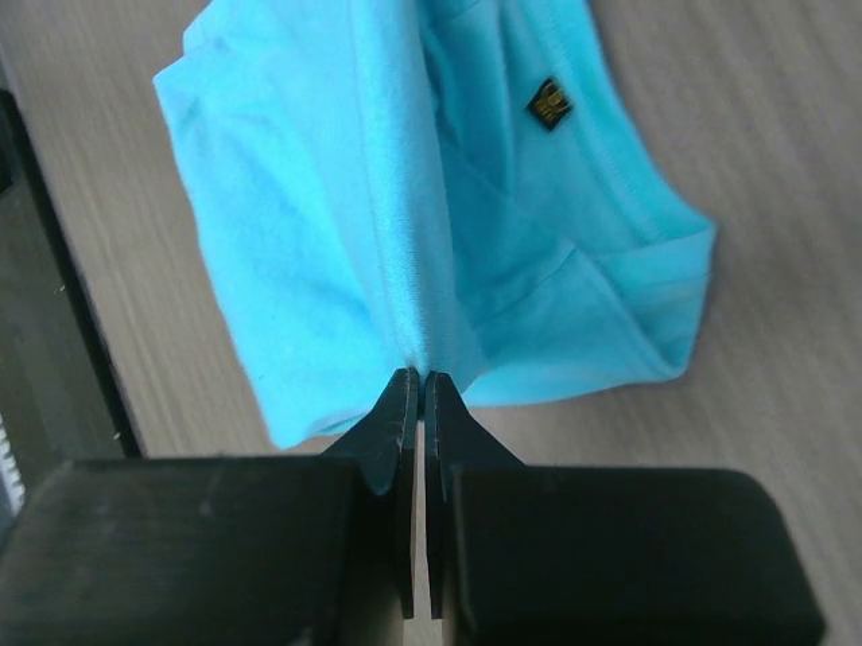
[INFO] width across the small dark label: 15 mm
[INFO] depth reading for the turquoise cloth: 152 mm
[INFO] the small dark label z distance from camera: 227 mm
